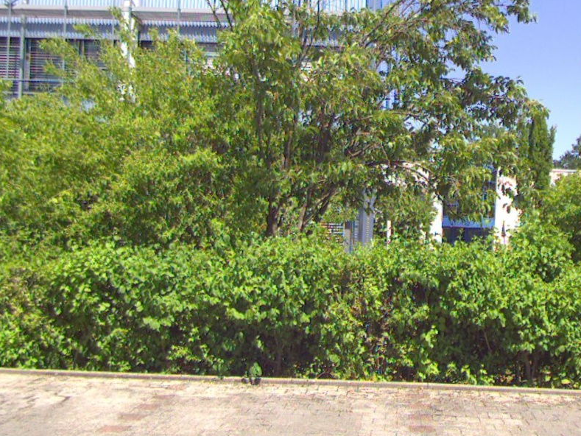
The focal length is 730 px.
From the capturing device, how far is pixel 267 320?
7779mm

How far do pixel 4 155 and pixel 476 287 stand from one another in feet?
18.8

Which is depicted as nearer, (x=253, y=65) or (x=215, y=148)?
(x=253, y=65)

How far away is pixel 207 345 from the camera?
7.91m

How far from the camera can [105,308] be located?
26.8 ft

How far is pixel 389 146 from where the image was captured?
10016 millimetres

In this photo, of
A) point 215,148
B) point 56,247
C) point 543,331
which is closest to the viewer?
point 543,331

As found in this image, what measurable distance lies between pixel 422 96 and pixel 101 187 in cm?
464

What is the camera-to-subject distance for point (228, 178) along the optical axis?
9.64 metres

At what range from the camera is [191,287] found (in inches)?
300

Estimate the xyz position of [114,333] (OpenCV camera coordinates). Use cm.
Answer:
(-190, 120, 802)

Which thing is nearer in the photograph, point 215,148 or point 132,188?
point 132,188

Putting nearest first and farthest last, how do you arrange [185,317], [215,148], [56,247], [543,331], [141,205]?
[543,331] < [185,317] < [141,205] < [56,247] < [215,148]

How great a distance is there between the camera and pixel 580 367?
7295 mm

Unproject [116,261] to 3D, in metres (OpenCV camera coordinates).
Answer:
(-1.86, 0.46, 7.97)

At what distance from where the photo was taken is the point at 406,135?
10741 millimetres

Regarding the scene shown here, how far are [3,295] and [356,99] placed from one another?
5056 millimetres

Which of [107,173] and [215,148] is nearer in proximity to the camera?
[107,173]

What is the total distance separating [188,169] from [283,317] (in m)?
2.63

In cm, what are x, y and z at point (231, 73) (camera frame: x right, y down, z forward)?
(-77, -183, 970)

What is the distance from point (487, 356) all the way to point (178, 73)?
18.6ft

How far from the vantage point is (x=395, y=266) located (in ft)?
24.9

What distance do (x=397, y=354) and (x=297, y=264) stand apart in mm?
1403
